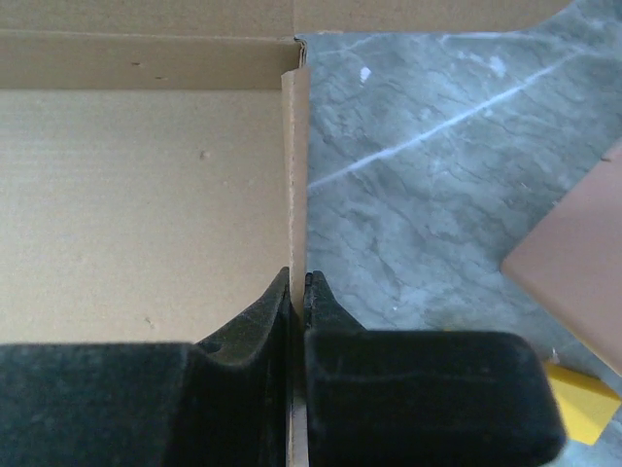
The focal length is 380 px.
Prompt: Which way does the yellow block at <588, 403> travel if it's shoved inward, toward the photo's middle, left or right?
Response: left

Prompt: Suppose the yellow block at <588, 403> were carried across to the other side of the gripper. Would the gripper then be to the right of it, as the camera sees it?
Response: yes

